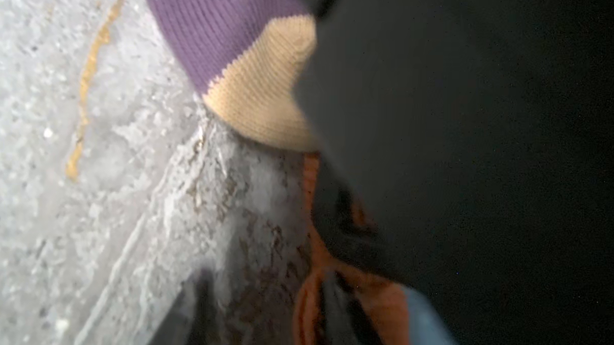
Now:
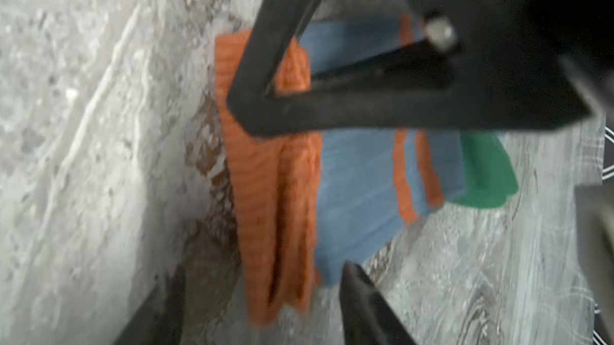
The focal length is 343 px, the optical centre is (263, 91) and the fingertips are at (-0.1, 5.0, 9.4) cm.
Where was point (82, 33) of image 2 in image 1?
[80, 256]
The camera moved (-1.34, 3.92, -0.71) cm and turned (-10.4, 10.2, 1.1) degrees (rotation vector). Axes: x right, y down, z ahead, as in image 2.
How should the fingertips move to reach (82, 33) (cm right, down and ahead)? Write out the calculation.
Same point in image 1: (80, 256)
Lens distortion: small
Corrected for the turn = (80, 256) rotated by (10.4, -10.2, -1.1) degrees = (13, 203)
Shift in y = 203 - 33 = 170 px
Pixels from centre = 203 - 91 = 112 px
Depth = (focal length * move down - pixels from centre * move ahead) / shift = (343 * 3.92 - 112 * (-0.71)) / 170 = (1344.56 - (-79.52)) / 170 = 1424.08 / 170 = 8.4 cm
Right of the camera = (x - centre x) * depth / focal length = (82 - 263) * 8.4 / 343 = -4.4 cm
Down from the camera = (y - centre y) * depth / focal length = (33 - 91) * 8.4 / 343 = -1.4 cm
Offset = (right, down, depth) - fingertips = (-4.4, -1.4, 8.4) - (-0.1, 5.0, 9.4) = (-4.3, -6.4, -1.0) cm
Would closing now pinch that exact spot? no
